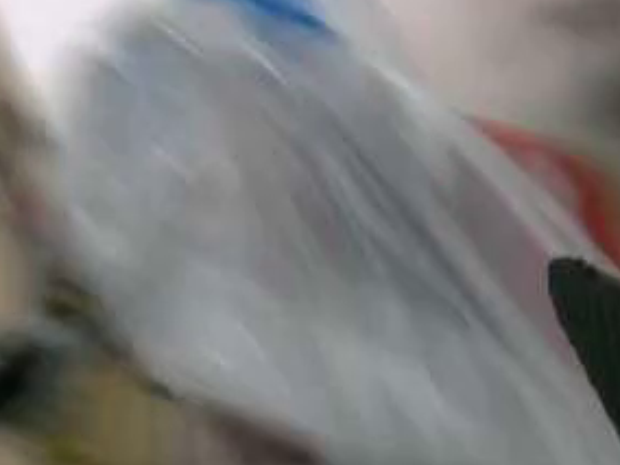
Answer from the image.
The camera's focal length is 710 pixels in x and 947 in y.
[INFO] the spot at pixel <422, 51> camera depth: 55 cm.
[INFO] the spot at pixel <7, 60> distance from the spot at pixel <509, 1>: 71 cm.
[INFO] farthest of the spot at pixel <7, 60> and the spot at pixel <444, 44>: The spot at pixel <7, 60>.
[INFO] dist the spot at pixel <559, 112> to the spot at pixel <444, 44>: 9 cm.
[INFO] the spot at pixel <509, 1> distance to camera: 48 cm.
[INFO] the spot at pixel <559, 112> camera distance: 49 cm.
